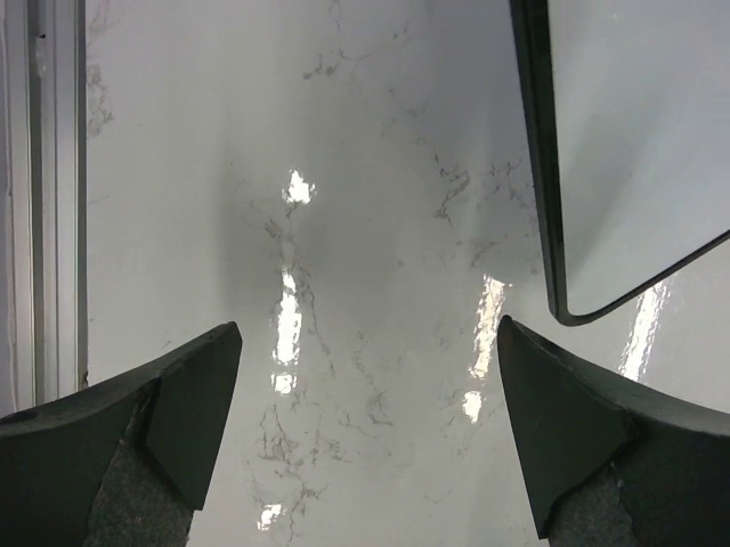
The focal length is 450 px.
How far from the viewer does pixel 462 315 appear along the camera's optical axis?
222mm

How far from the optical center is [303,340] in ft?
0.718

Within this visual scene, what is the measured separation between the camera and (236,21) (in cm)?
18.6

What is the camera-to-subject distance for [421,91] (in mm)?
197

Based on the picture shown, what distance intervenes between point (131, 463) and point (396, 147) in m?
0.161

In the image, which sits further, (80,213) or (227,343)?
(80,213)

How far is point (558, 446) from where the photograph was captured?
0.099 meters

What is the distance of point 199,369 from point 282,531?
0.563ft

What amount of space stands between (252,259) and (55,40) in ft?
0.426

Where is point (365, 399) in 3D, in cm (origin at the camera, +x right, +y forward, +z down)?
(-0.3, 22.9, 6.3)

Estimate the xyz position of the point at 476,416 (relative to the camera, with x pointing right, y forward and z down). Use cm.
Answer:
(5.5, 23.6, 7.5)

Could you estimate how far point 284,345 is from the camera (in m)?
0.219

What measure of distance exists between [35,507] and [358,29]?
0.192m

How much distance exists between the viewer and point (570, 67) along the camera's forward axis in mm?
96

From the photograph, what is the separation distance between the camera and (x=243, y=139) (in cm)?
19.7

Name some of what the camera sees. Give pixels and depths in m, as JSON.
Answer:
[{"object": "metal rail", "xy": [46, 193], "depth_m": 0.207}]

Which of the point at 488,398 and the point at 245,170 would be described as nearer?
the point at 245,170

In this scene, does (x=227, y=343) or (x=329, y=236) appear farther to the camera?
(x=329, y=236)
